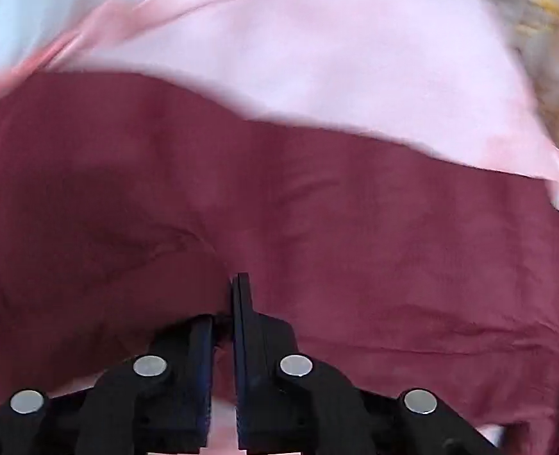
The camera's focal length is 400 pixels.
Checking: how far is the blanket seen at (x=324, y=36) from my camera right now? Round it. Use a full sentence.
The blanket seen at (x=324, y=36) is at a depth of 23cm.
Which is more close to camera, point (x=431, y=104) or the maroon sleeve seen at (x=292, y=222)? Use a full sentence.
Of the two, point (x=431, y=104) and the maroon sleeve seen at (x=292, y=222), the one nearest the camera is the maroon sleeve seen at (x=292, y=222).
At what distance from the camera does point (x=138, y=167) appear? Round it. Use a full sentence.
The depth of point (x=138, y=167) is 16cm.
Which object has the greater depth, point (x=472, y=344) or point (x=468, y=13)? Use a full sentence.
Of point (x=472, y=344) and point (x=468, y=13), the one with the larger depth is point (x=468, y=13).
